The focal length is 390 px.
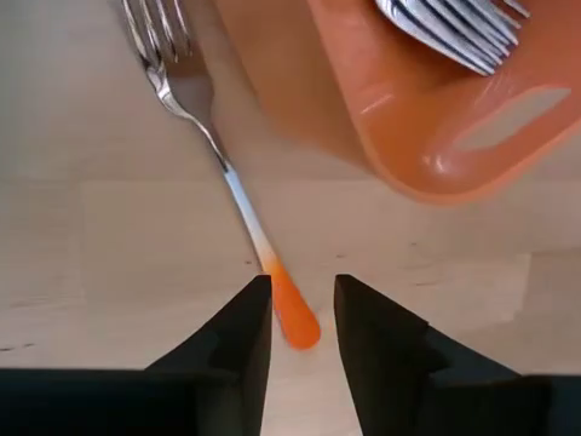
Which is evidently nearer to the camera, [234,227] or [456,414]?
[456,414]

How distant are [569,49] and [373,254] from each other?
11.4 centimetres

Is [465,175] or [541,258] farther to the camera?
[541,258]

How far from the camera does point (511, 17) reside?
0.568 feet

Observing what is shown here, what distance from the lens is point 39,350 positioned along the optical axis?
0.454 feet

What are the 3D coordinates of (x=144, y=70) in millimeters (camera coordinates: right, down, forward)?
(-52, -52, 135)

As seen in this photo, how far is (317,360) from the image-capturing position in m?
0.200

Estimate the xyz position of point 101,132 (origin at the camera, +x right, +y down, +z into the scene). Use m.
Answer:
(-0.066, -0.030, 0.133)

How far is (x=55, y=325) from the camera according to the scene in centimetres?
13.9

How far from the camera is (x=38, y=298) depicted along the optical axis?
0.134 metres

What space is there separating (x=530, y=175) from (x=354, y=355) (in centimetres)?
21.3

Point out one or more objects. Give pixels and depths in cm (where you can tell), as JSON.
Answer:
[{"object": "orange bin", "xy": [443, 144]}, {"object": "orange-handled fork", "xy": [236, 199], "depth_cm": 16.0}]

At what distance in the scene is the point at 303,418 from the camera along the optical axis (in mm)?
205

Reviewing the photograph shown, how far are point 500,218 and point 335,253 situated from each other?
11.6cm

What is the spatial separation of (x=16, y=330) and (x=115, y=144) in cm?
7.6

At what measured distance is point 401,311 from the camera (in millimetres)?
82

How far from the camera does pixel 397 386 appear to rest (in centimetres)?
6.7

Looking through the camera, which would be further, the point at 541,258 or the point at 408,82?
the point at 541,258
